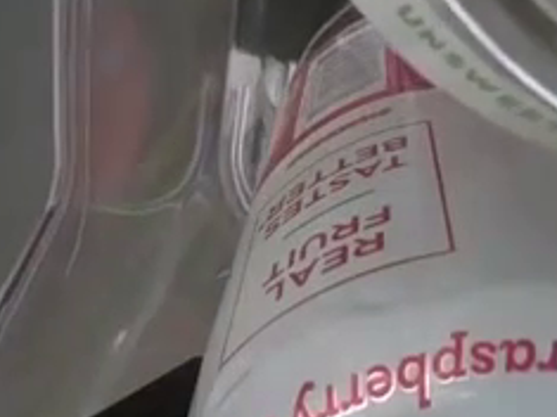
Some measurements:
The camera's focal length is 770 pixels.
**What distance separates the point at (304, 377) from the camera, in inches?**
2.7 in.

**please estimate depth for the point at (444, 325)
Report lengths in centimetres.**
6.4 cm.

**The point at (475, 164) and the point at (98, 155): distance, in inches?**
4.6 in.

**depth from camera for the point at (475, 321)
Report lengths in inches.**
2.5 in.

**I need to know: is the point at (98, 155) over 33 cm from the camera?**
Nope.

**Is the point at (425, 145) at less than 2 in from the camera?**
Nope.

